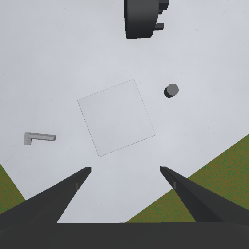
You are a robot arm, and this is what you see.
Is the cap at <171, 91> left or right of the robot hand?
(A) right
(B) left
(A)
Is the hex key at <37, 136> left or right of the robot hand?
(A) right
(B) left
(B)
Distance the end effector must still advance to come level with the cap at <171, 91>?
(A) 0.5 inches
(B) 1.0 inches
(B)
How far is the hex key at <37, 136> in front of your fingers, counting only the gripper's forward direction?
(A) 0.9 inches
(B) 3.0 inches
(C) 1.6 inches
(A)
